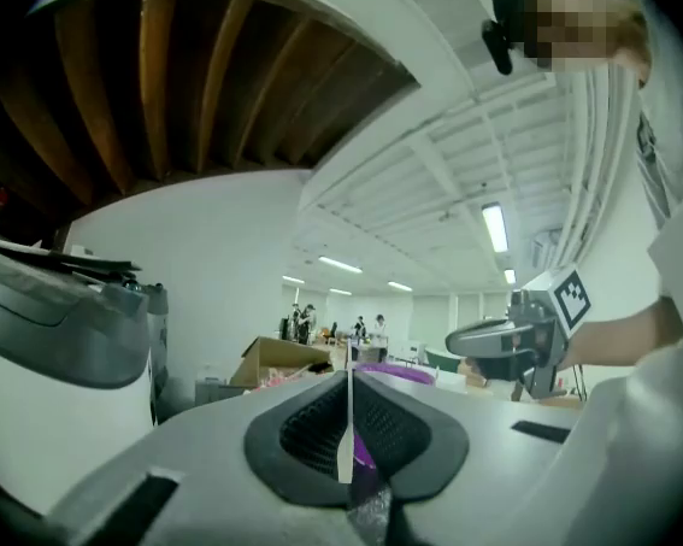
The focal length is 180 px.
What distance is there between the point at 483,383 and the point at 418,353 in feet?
7.377

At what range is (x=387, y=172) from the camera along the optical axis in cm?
179.5

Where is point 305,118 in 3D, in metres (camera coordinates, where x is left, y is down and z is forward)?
(0.263, -1.119, 1.090)

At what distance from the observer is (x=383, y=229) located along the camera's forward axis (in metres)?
2.956

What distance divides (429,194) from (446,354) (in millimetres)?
4452

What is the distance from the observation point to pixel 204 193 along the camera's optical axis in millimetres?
1131

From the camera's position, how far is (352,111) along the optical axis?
1128mm

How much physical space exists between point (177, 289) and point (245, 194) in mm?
890

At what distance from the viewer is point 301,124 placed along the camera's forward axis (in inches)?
44.96

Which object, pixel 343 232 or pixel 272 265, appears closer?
pixel 272 265

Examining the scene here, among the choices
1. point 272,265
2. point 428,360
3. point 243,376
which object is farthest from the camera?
point 428,360

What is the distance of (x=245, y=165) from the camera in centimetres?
129.8

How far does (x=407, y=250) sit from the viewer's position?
354.1 centimetres

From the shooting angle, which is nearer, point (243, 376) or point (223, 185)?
point (243, 376)

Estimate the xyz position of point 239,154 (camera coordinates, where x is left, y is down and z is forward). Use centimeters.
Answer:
(74.1, -86.3, 110.1)

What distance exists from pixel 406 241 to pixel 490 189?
5.707 feet

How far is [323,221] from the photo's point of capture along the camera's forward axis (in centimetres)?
282.0

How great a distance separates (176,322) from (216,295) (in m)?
0.335

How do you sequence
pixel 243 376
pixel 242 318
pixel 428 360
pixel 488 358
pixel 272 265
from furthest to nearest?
pixel 428 360
pixel 272 265
pixel 242 318
pixel 243 376
pixel 488 358

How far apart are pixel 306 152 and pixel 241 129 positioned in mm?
809

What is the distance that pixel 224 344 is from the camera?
116.6cm

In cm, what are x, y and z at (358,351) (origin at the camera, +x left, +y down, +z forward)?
(-44.7, 208.8, 458.2)

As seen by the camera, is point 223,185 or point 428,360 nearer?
point 223,185
